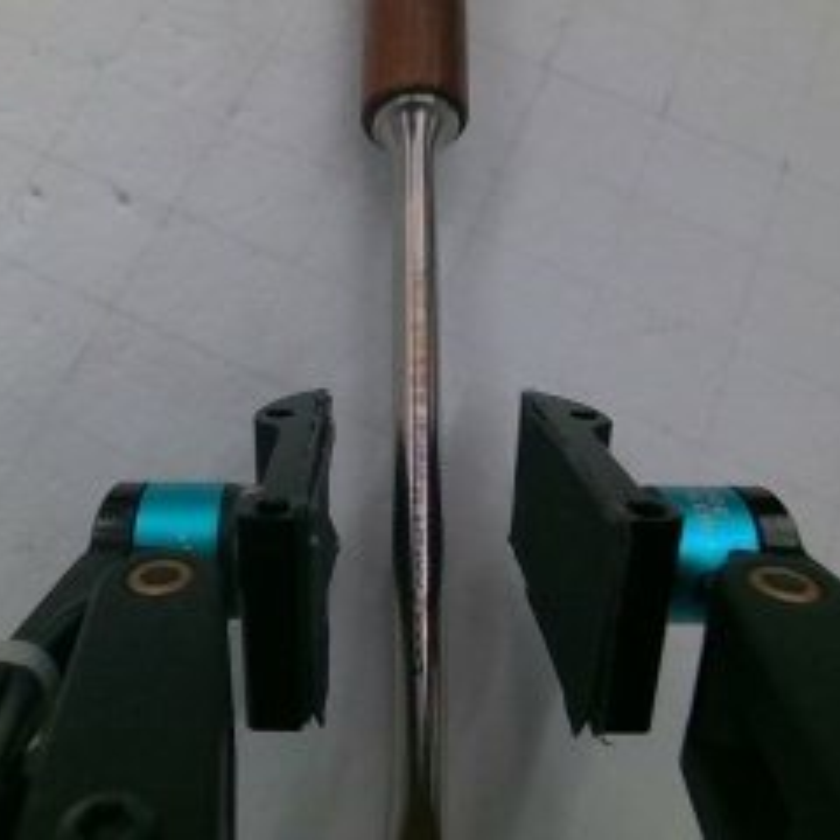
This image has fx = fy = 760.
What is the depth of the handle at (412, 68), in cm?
11.6
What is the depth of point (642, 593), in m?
0.07
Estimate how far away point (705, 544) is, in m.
0.08
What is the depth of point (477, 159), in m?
0.14
